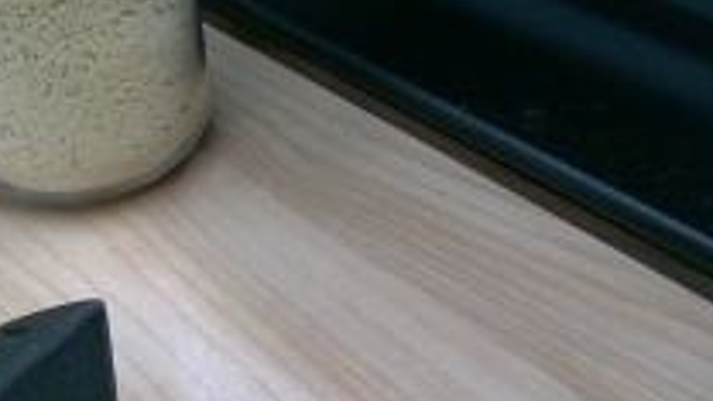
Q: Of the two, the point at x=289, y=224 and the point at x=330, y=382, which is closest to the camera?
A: The point at x=330, y=382
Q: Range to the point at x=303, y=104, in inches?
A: 7.6 in
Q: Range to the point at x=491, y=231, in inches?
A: 6.4 in
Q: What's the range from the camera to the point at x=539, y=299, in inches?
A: 5.9 in
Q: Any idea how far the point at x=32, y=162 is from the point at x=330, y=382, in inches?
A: 2.7 in
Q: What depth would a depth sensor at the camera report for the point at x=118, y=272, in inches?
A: 5.7 in
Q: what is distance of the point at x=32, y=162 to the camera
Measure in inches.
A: 5.6 in
